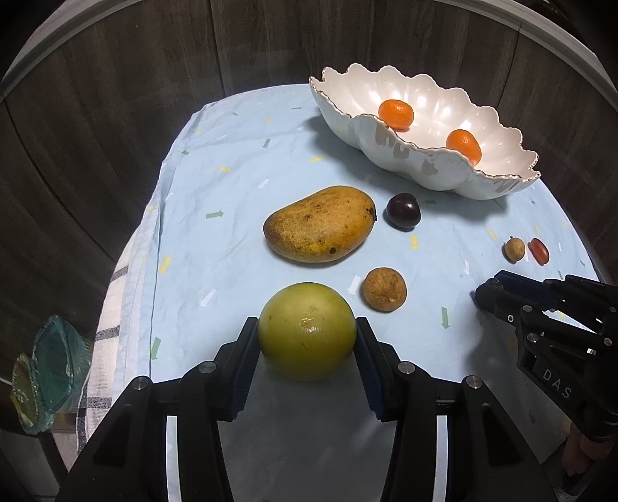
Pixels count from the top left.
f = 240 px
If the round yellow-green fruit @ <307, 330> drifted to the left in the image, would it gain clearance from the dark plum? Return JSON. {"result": "yes"}
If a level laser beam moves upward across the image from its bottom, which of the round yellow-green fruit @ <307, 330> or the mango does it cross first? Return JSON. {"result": "the round yellow-green fruit"}
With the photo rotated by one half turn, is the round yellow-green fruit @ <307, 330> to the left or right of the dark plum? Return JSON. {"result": "right"}
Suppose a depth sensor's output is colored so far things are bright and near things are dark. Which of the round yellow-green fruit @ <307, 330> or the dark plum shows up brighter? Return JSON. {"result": "the dark plum"}
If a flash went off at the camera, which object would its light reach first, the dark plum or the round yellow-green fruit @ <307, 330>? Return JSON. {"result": "the round yellow-green fruit"}
